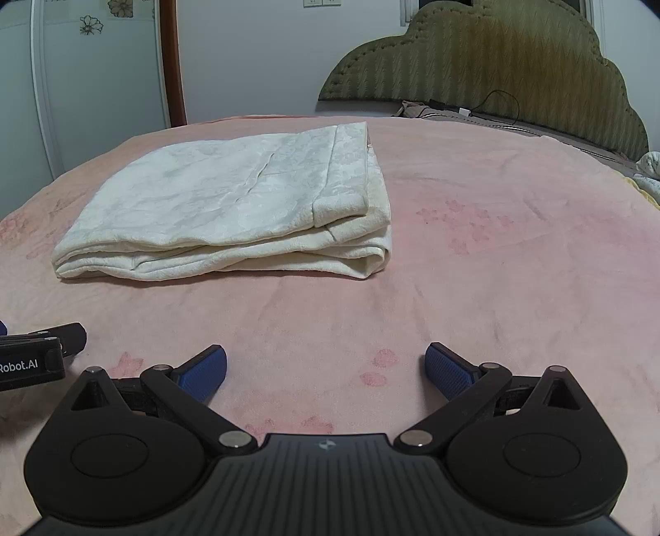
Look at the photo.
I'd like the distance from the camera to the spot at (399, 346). Maybe 0.151 m.
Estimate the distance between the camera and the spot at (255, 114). 1.400 m, roughly.
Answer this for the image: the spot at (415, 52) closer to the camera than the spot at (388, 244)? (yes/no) no
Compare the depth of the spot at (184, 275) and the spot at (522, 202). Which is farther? The spot at (522, 202) is further away.
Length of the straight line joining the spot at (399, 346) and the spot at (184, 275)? 0.137 m
